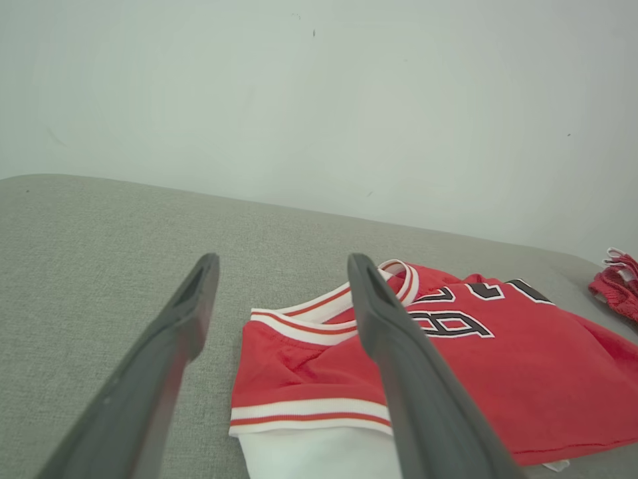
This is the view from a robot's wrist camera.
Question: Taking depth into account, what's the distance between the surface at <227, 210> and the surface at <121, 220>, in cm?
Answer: 12.7

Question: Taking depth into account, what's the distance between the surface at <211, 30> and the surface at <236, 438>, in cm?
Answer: 51.3

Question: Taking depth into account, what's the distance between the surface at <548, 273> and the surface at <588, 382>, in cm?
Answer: 31.4

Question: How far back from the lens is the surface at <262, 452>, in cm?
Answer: 16.5

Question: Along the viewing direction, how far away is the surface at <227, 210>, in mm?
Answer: 402

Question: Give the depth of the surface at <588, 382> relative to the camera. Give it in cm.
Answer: 23.4

